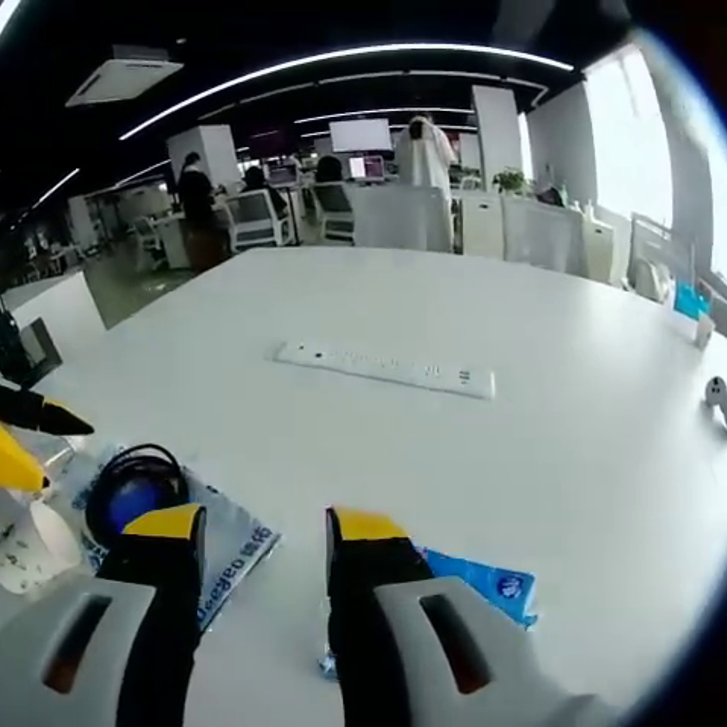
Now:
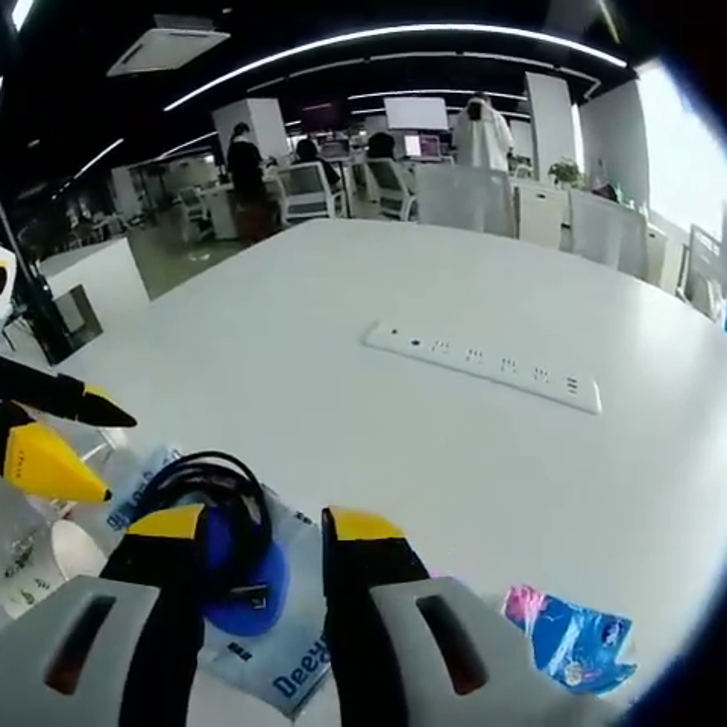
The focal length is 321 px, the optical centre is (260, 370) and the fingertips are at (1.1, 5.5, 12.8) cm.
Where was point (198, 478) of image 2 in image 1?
[138, 467]
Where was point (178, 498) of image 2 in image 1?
[124, 484]
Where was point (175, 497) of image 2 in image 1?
[122, 483]
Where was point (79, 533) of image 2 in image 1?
[50, 513]
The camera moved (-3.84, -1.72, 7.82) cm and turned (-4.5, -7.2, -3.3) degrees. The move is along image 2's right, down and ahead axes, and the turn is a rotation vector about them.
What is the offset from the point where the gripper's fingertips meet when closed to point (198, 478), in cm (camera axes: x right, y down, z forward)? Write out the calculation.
In image 1: (138, 467)
Lens distortion: too large to triangulate
Estimated depth ≈ 23.2 cm
Right of the camera ≈ -4.8 cm
Down from the camera ≈ 8.3 cm
Offset = (right, down, depth) − fingertips = (-4.8, 8.3, 23.2) − (1.1, 5.5, 12.8) = (-5.9, 2.8, 10.4) cm
Between the fingers? no
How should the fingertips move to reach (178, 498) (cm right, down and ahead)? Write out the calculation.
In image 1: (124, 484)
Lens distortion: large, but it mostly cancels out here
Without the rotation = (124, 484) rotated by (4.5, 7.2, 3.3) degrees = (167, 446)
Disparity in y = 446 − 498 = -52 px
Pixels from centre = 446 − 370 = 76 px
Depth = (focal length × move down − pixels from centre × move ahead) / disparity = (321 × (-1.72) − 76 × 7.82) / (-52) = (-552.12 − 594.32) / (-52) = -1146.44 / (-52) = 22.0 cm
Right of the camera ≈ -6.1 cm
Down from the camera ≈ 9.6 cm
Offset = (right, down, depth) − fingertips = (-6.1, 9.6, 22.0) − (1.1, 5.5, 12.8) = (-7.2, 4.1, 9.2) cm
Between the fingers? no
